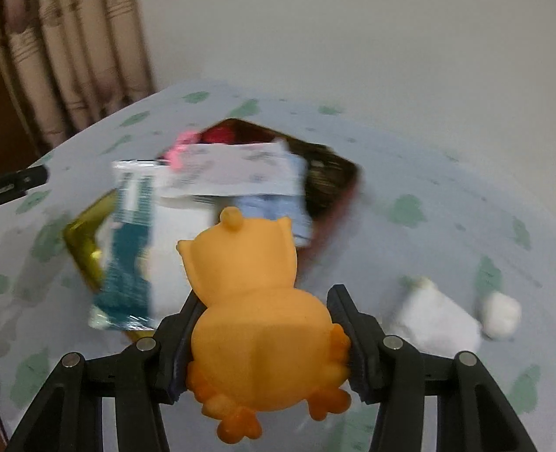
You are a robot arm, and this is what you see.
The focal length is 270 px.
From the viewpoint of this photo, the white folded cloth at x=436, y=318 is 16.9 centimeters away.
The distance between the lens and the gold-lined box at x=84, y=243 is 20.8 centimeters.
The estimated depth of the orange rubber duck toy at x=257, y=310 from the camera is 8.1 centimeters.
